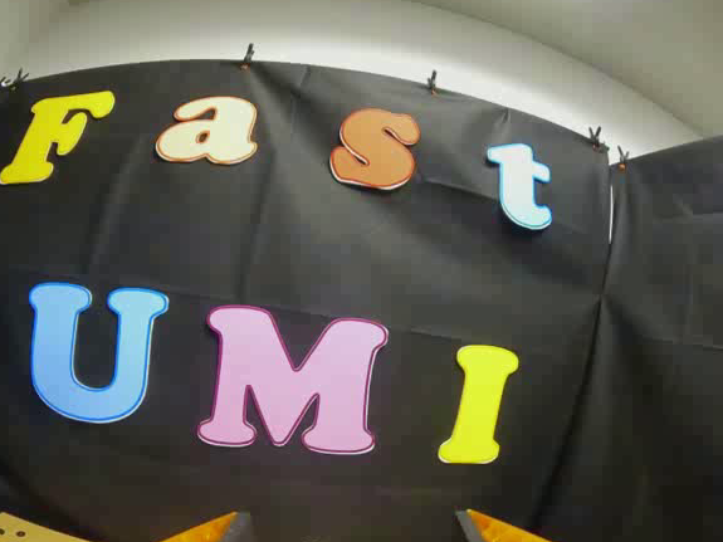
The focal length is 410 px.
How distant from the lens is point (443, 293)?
90.1 cm

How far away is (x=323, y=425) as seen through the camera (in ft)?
2.50

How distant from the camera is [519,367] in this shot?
89.0cm

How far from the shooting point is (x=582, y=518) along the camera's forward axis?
0.72 meters

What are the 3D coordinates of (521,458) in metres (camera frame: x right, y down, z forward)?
(0.387, 0.492, 0.829)

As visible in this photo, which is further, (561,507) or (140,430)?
(561,507)

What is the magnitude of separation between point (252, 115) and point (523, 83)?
40.31 inches

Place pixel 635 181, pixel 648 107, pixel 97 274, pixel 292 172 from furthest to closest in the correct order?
pixel 648 107 > pixel 635 181 > pixel 292 172 > pixel 97 274

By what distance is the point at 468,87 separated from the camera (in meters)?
1.26

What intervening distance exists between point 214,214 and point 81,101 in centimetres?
68.8

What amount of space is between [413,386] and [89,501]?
802 millimetres

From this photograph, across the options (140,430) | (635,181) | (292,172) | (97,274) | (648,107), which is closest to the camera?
(140,430)

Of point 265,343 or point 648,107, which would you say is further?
point 648,107

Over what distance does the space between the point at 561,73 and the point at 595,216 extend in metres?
0.93

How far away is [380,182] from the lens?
3.221 feet

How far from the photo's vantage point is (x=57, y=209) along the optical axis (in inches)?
31.73

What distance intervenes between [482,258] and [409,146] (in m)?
0.38

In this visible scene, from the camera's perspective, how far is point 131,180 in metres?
0.85

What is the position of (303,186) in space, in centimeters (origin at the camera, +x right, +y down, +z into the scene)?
(-12.8, -22.3, 91.6)

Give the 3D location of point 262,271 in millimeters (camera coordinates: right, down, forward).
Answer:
(-204, -5, 838)

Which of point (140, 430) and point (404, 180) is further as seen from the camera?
point (404, 180)

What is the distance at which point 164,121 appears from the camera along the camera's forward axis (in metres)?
0.92

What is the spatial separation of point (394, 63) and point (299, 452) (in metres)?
1.36
